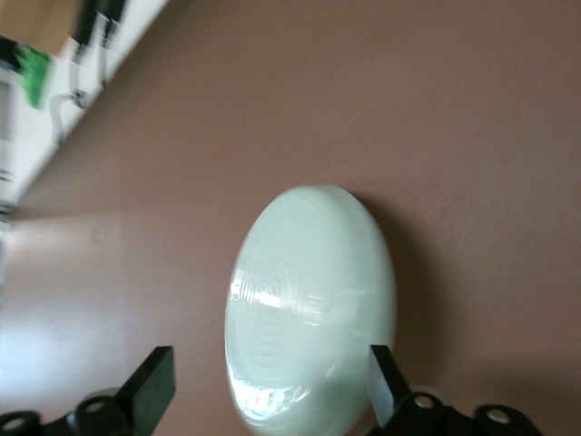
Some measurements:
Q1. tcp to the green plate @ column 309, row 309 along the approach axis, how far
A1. 3.0 in.

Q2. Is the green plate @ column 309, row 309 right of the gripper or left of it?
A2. Right.

